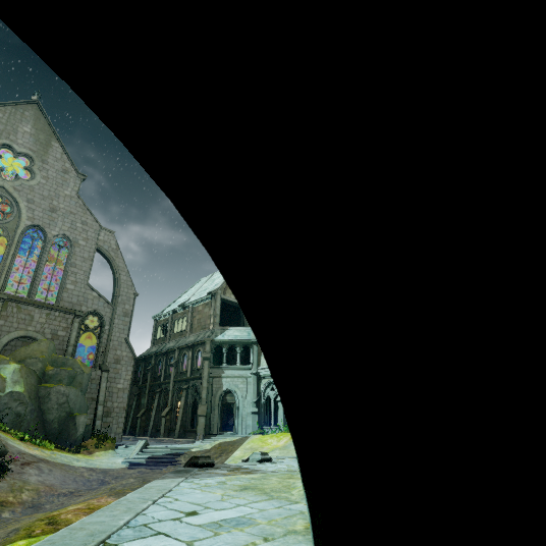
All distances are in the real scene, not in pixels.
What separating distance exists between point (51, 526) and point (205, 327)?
27.9m

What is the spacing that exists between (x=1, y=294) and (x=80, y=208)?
11352 millimetres

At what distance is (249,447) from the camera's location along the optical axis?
18.6 m

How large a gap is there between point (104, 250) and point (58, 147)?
36.8 feet

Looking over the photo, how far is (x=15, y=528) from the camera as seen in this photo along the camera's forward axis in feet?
24.5

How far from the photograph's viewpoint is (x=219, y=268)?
95.8 inches

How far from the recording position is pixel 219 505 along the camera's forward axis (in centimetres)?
557

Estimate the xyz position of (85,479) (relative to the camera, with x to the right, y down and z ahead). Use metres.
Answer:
(-9.66, 10.56, 15.57)

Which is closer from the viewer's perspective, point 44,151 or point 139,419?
point 44,151

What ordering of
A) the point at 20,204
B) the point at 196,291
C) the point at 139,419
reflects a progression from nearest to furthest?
1. the point at 20,204
2. the point at 139,419
3. the point at 196,291

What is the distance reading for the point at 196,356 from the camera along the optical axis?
32.4m

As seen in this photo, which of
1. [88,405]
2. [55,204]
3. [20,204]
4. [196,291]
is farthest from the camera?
[196,291]

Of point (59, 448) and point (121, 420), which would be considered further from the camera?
point (121, 420)

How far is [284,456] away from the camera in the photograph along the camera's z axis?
15449 mm

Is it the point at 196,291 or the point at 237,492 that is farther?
the point at 196,291

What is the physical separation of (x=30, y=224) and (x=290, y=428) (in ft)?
111

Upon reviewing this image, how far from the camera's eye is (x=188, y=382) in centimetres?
3157

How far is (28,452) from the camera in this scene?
1577 cm

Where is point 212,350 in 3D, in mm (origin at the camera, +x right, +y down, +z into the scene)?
(-6226, 7856, 31747)

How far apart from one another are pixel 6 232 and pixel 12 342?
9.36m

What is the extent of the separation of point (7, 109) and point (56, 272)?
15.8 m

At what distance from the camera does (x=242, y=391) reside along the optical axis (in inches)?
1181

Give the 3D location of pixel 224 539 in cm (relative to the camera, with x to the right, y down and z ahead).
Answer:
(-62, 333, 388)
